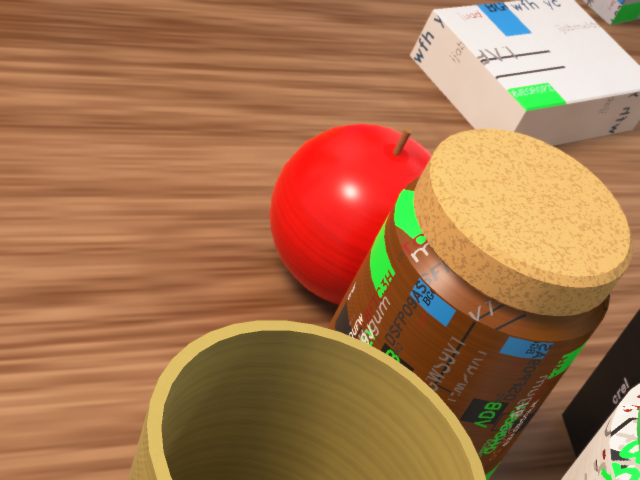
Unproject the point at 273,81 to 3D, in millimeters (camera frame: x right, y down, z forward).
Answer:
(-19, -65, 603)

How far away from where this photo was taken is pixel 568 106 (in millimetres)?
624

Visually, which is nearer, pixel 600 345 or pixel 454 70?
pixel 600 345

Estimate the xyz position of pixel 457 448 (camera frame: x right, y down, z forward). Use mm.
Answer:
(31, 46, 327)

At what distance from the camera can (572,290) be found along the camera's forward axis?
1.235ft

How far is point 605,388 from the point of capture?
0.497 metres

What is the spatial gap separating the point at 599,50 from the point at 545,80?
1.97 inches

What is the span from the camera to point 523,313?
1.256 ft

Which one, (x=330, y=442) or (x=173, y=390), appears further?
(x=330, y=442)

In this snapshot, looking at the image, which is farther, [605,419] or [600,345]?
[600,345]

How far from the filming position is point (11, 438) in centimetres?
42.7

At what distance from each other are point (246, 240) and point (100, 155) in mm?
61

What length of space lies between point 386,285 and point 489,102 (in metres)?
0.240

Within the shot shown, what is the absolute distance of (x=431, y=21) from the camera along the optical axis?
25.17 inches

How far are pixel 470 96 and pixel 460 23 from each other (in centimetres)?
3.3

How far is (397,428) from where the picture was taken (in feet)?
1.117

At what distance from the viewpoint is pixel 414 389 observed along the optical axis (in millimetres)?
335
